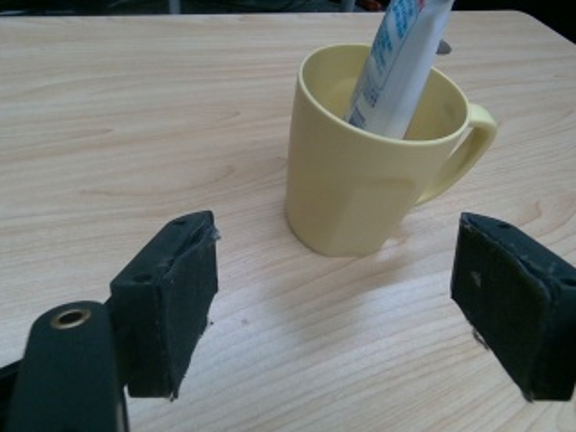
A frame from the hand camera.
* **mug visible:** Y
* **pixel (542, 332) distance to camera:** 6.8 cm
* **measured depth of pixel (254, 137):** 30.7 cm
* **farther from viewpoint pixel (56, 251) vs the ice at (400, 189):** not in the image
